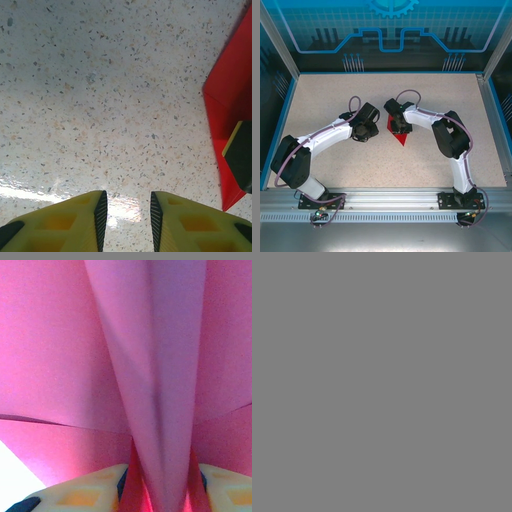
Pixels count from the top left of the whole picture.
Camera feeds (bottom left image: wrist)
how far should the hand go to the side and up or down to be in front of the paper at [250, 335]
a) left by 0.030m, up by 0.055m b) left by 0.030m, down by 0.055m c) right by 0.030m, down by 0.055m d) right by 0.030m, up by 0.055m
d) right by 0.030m, up by 0.055m

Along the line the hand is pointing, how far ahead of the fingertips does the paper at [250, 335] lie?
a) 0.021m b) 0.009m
b) 0.009m

